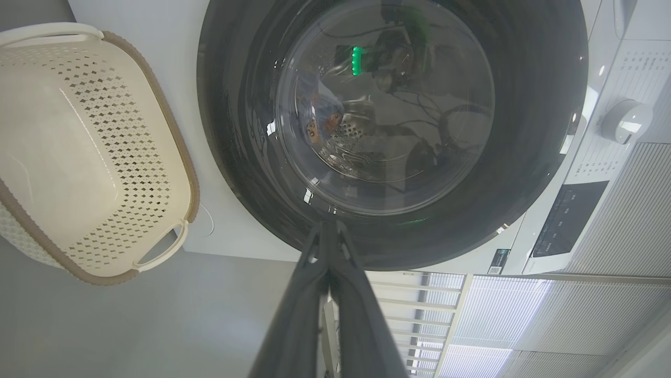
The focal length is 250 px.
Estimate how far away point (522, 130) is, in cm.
29.5
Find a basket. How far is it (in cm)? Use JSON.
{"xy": [84, 158], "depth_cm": 38.5}
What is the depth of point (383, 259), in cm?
39.6
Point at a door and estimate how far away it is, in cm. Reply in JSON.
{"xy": [524, 158], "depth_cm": 30.4}
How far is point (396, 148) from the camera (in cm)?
36.4
